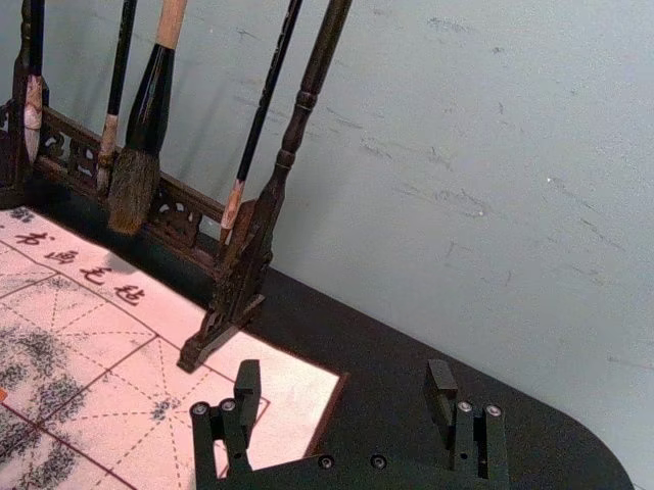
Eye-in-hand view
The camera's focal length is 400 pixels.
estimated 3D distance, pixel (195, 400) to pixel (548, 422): 13in.
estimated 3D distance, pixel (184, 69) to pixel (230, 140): 3in.
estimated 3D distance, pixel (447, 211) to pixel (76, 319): 13in.
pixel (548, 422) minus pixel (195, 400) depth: 4in.
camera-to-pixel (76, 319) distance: 12in.
